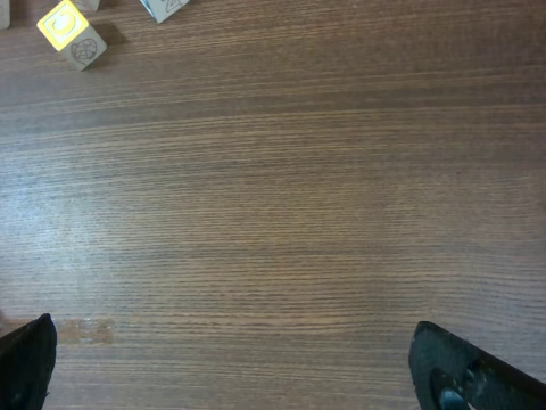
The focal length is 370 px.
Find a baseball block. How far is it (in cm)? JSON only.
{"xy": [66, 27], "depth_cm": 25.9}
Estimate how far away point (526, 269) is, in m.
0.232
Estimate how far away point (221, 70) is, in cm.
27.3
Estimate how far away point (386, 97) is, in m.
0.257
